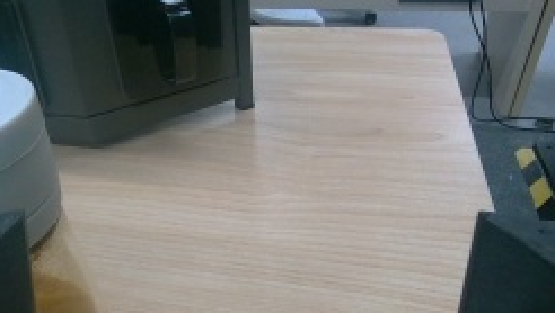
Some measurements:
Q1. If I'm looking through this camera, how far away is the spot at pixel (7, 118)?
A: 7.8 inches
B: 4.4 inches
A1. B

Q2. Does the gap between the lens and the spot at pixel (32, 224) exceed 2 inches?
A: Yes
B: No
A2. A

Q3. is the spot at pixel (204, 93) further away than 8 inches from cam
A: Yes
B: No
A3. A

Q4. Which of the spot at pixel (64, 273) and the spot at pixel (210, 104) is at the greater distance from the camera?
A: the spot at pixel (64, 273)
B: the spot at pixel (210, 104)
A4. B

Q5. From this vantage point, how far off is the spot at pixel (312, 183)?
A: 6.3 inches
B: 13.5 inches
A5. B

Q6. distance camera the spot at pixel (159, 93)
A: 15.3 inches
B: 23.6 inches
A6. A

